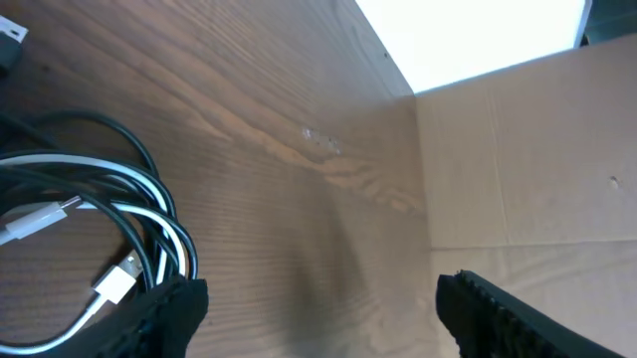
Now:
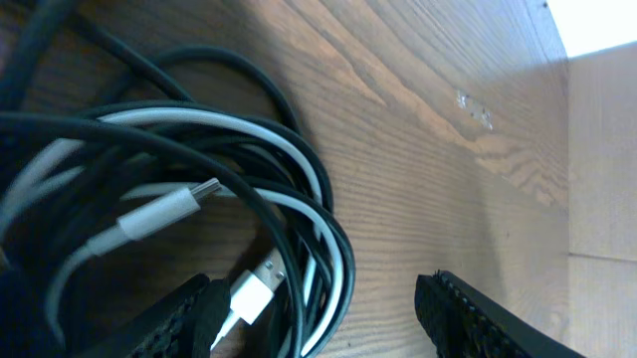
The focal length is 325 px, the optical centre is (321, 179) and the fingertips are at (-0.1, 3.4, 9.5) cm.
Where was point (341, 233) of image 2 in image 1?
[185, 232]
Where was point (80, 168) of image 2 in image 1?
out of view
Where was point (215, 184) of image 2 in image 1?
[79, 200]
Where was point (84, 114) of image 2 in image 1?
out of view
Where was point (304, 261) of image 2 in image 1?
[158, 255]
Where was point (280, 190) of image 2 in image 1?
[131, 203]
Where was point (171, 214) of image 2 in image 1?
[45, 220]
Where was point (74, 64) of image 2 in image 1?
out of view
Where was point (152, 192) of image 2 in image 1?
[29, 208]
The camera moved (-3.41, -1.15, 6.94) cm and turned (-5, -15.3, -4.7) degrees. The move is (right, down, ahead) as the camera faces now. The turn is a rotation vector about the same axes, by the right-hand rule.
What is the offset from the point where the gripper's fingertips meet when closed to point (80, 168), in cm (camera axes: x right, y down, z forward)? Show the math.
Match in image 1: out of view, so can't triangulate
Depth by eye ~ 7.5 cm
Right of the camera = (x - centre x) * depth / focal length = (80 - 321) * 7.5 / 325 = -5.6 cm
Down from the camera = (y - centre y) * depth / focal length = (168 - 179) * 7.5 / 325 = -0.3 cm
From the fingertips = (right, down, depth) - fingertips = (-5.6, -0.3, 7.5) - (-0.1, 3.4, 9.5) = (-5.5, -3.7, -2.0) cm
Between the fingers? no
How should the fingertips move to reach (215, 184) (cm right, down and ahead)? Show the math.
Match in image 1: (79, 200)
Lens distortion: small
With the camera's turn undone = (79, 200) rotated by (5, 15.3, 4.7) degrees = (194, 157)
Shift in y = 157 - 184 = -27 px
Pixels from centre = 157 - 179 = -22 px
Depth = (focal length * move down - pixels from centre * move ahead) / shift = (325 * (-1.15) - (-22) * 6.94) / (-27) = (-373.75 - (-152.68)) / (-27) = -221.07 / (-27) = 8.2 cm
Right of the camera = (x - centre x) * depth / focal length = (215 - 321) * 8.2 / 325 = -2.7 cm
Down from the camera = (y - centre y) * depth / focal length = (184 - 179) * 8.2 / 325 = 0.1 cm
From the fingertips = (right, down, depth) - fingertips = (-2.7, 0.1, 8.2) - (-0.1, 3.4, 9.5) = (-2.6, -3.3, -1.3) cm
Between the fingers? no
